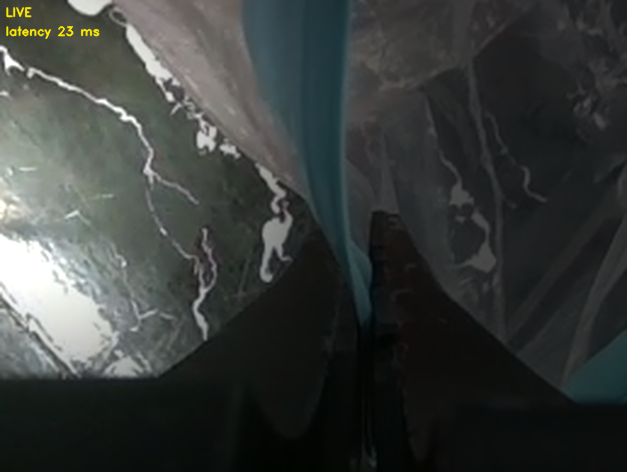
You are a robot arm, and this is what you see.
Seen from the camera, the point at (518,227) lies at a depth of 370 millimeters.
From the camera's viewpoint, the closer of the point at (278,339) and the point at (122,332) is the point at (278,339).
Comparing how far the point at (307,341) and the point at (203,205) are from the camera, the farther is the point at (203,205).
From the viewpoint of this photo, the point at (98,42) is 275 millimeters away.
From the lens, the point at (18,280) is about 273 millimeters away.
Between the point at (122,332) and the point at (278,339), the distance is 205 millimeters.
